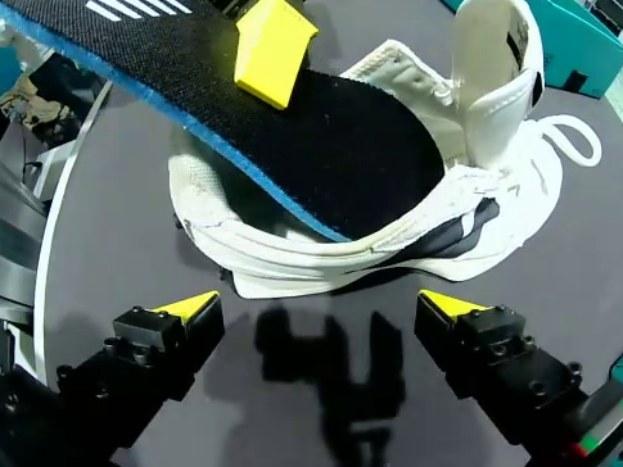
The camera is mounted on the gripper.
Depth reading at the insole at (222, 96)? In centimeters, please.
6.7 cm.

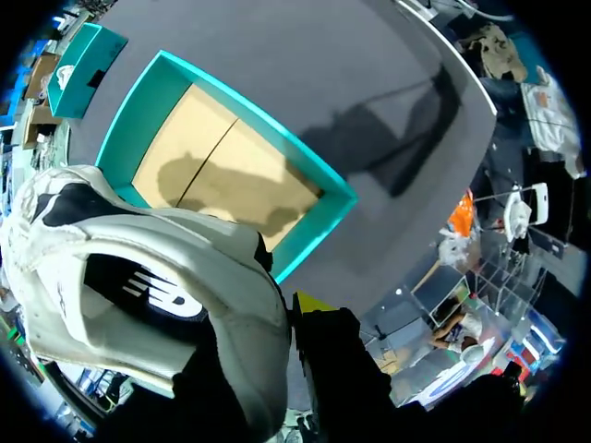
Depth reading at point (409, 269)? In centimeters, please.
40.2 cm.

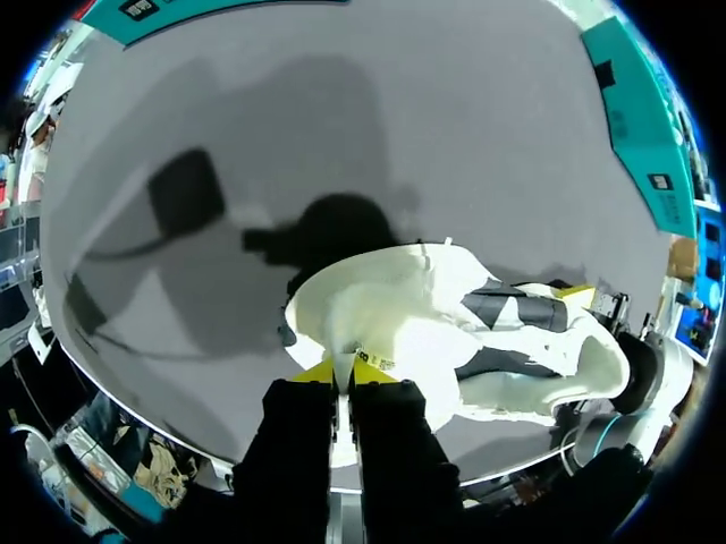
Depth reading at point (182, 278)? In centimeters, please.
17.9 cm.

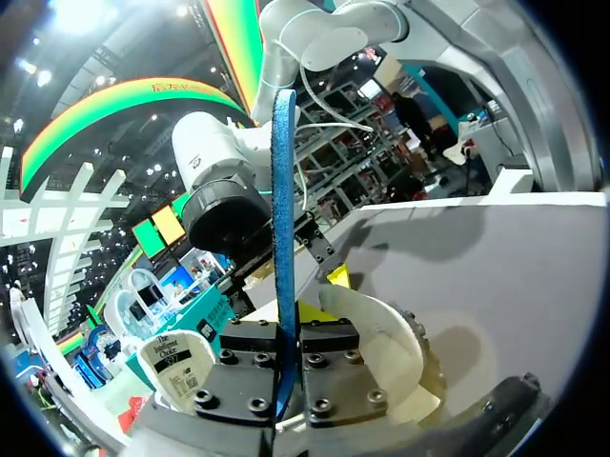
Depth reading at the insole at (283, 239)? In centimeters, please.
7.9 cm.

